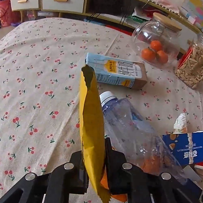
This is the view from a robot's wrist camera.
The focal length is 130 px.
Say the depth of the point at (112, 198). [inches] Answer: 6 in
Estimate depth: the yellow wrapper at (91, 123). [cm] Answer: 8 cm
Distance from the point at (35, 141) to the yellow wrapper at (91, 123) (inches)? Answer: 5 in
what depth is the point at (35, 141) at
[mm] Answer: 165 mm
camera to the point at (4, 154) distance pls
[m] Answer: 0.14 m
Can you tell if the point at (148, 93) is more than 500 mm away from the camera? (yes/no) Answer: no
